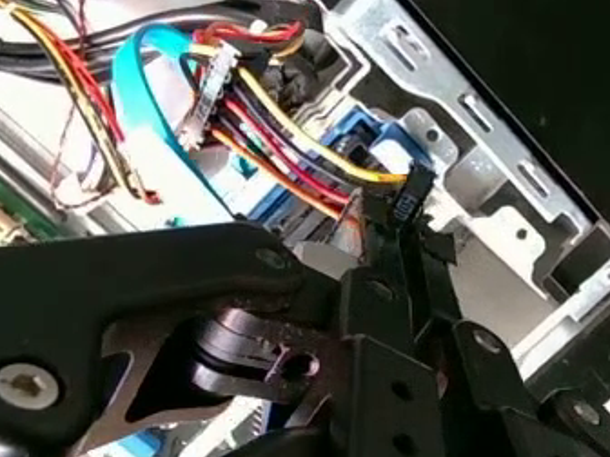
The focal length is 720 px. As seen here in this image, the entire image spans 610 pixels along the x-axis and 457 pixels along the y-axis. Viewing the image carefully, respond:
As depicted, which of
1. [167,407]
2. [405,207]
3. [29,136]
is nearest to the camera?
[167,407]

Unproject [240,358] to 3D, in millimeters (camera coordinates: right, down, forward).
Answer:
(-10, 20, 109)

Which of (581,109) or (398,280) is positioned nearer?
(398,280)

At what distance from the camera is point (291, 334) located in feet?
0.356

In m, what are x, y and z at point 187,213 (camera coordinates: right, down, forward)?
(-0.023, -0.003, 0.146)

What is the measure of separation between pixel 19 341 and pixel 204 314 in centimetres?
3.3

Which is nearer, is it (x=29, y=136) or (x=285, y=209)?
(x=285, y=209)

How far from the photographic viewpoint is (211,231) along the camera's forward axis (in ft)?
0.371

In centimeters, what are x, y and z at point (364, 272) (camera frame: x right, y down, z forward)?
(1.0, 0.8, 12.7)

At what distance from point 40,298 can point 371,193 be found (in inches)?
3.69

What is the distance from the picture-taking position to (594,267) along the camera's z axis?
0.596 ft

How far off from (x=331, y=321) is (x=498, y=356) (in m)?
0.032

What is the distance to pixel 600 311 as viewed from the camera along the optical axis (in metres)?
0.183

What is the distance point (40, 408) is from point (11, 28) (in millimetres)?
290

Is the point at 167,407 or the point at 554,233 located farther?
the point at 554,233

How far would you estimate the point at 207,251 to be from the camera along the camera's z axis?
108 millimetres

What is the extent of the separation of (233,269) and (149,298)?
17 millimetres

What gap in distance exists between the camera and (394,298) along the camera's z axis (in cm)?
12.3

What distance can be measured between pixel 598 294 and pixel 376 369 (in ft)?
0.375

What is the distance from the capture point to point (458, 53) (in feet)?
0.538

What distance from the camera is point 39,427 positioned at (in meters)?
0.067

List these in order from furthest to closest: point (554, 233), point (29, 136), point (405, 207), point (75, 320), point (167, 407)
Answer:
1. point (29, 136)
2. point (554, 233)
3. point (405, 207)
4. point (167, 407)
5. point (75, 320)

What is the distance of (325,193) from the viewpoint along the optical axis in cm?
17.4
